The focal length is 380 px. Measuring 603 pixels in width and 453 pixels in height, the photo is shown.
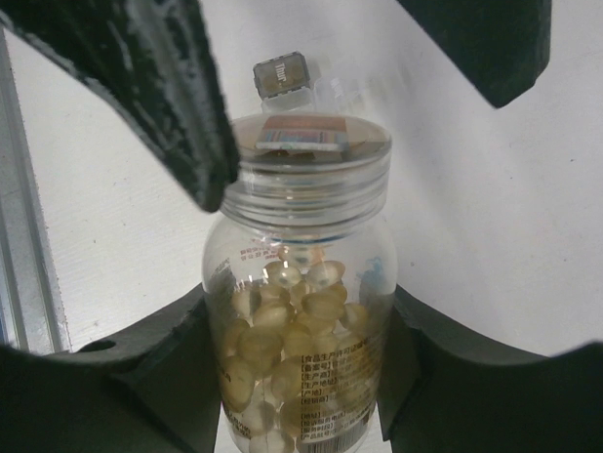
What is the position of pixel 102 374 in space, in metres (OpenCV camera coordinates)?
(-0.027, 0.020, 0.051)

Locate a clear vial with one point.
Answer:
[302, 287]

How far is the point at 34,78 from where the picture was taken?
1.122ft

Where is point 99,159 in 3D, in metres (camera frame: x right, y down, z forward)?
(-0.171, -0.056, 0.320)

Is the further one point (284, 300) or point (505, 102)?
point (505, 102)

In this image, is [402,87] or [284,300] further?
[402,87]

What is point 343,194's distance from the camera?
2.81 inches

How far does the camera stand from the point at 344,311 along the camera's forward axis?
8.1cm

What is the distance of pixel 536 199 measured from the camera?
0.262 m

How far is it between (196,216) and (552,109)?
27.5 cm

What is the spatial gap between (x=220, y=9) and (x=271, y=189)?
31.6cm

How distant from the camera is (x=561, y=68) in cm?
27.2

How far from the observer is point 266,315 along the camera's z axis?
8.1cm

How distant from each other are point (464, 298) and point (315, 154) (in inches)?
9.03

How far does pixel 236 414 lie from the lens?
0.320 ft

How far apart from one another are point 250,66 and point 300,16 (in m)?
0.058

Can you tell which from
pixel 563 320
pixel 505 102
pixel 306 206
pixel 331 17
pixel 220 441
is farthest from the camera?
pixel 331 17

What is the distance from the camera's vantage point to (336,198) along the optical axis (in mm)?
72
